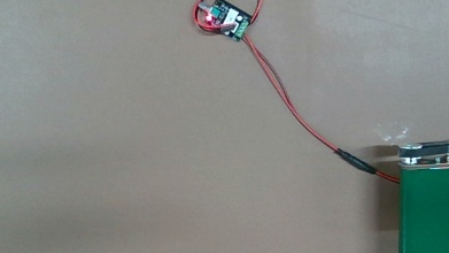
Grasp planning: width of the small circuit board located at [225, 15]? 3.4cm or so.
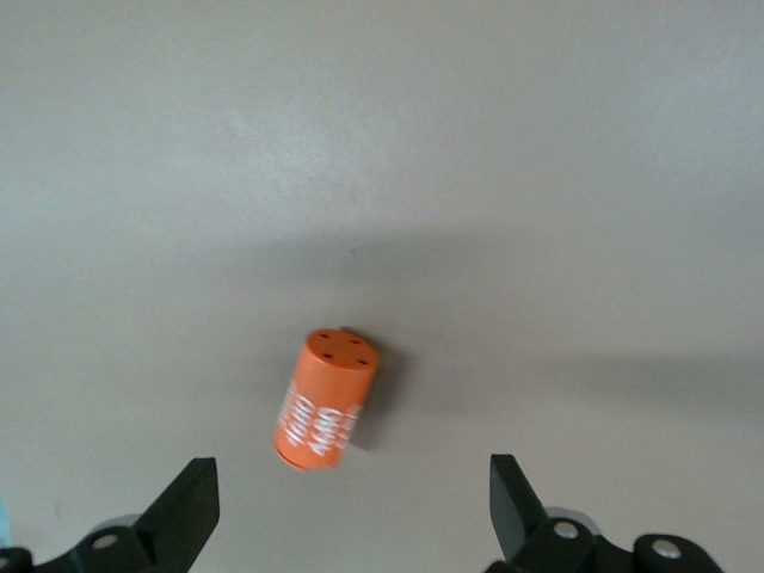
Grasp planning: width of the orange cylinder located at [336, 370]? 4.4cm or so.
